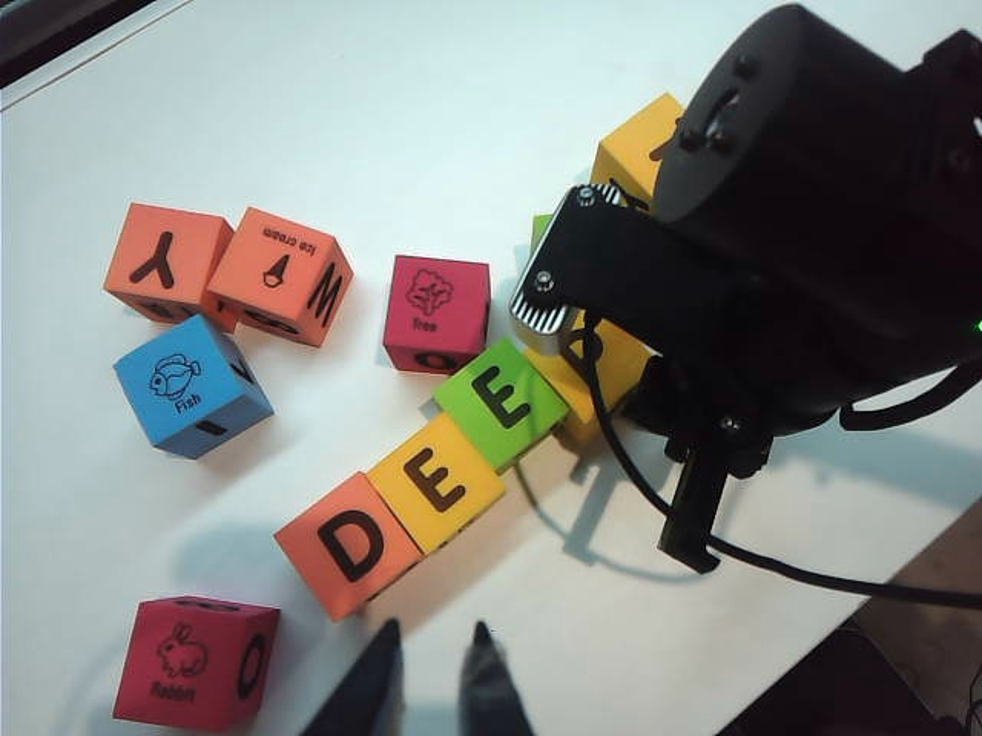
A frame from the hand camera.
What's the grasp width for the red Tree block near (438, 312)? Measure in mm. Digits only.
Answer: 52
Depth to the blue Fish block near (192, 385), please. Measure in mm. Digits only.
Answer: 349
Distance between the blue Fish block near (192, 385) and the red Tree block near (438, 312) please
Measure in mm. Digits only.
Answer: 128
